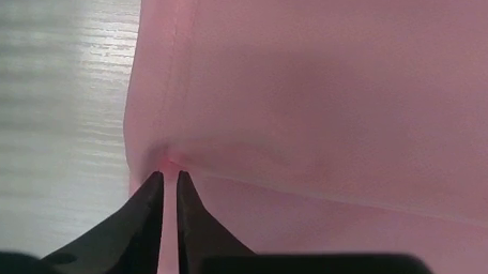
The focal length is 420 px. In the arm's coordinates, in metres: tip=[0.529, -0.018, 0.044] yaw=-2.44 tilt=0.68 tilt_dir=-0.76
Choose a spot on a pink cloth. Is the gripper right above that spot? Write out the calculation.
Pink cloth: pixel (331, 55)
Going straight down, the gripper lands at: (175, 159)
Error right in the image ≈ 0.060 m
Error up in the image ≈ 0.043 m
Image right, in the arm's axes = (cos(yaw), sin(yaw)) = (cos(-2.44), sin(-2.44)) = (-0.764, -0.645)
Image up, in the arm's axes = (-sin(yaw), cos(yaw)) = (0.645, -0.764)
Move = error right × image right + error up × image up = 0.060 × (-0.764, -0.645) + 0.043 × (0.645, -0.764) = (-0.018, -0.072) m
New position = tip + move = (0.529, -0.018) + (-0.018, -0.072) = (0.511, -0.090) m
Distance to move = √((-0.018)² + (-0.072)²) = 0.074 m
Lined up (within 0.02 m)? 0.074 ≥ 0.02, so no
